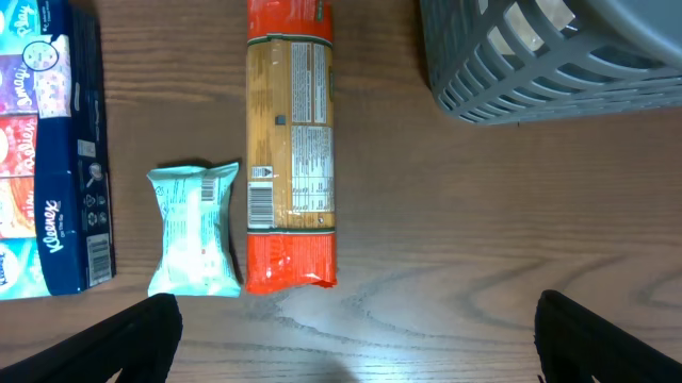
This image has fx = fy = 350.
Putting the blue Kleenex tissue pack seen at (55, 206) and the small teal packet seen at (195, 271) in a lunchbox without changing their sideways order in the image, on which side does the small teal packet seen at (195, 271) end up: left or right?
right
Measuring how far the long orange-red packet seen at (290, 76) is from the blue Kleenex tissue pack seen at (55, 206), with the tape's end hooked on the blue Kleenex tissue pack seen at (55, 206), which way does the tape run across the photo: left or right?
right
